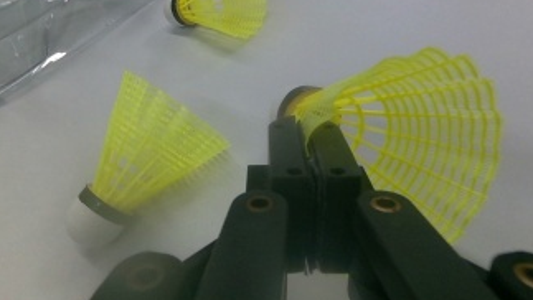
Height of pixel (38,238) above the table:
0.0 cm.
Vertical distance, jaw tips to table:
6.1 cm.
